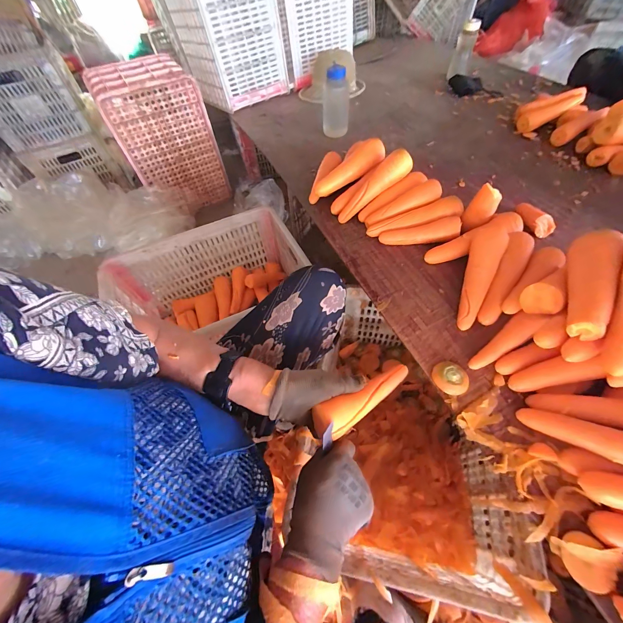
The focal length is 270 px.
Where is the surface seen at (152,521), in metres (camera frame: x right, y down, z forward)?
(-0.127, 0.168, 0.213)

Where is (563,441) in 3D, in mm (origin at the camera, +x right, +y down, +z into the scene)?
(345, 178, 365)

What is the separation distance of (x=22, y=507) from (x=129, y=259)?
0.73 meters

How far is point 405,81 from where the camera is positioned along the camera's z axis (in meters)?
1.10

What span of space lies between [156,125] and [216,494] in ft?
3.89

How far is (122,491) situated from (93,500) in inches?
0.79

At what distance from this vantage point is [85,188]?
106.3cm

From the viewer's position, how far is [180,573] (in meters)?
0.22

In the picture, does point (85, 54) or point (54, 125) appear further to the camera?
point (85, 54)

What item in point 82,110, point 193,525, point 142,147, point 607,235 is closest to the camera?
point 193,525

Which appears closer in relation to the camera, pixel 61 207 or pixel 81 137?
pixel 61 207

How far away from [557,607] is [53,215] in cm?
179.3

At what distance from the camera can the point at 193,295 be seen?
3.089ft

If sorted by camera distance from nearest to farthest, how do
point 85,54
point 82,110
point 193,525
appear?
point 193,525
point 82,110
point 85,54

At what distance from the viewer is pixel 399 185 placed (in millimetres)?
631

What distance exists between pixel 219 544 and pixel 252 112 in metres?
1.34

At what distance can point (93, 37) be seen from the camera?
148.2 cm

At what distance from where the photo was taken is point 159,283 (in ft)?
2.81

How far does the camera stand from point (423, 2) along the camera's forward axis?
4.129 ft

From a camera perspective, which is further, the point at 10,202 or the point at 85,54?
the point at 85,54

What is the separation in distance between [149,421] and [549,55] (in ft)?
8.30

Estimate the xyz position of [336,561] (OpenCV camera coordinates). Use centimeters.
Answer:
(2.6, 25.3, 27.0)

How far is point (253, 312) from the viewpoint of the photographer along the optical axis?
469mm
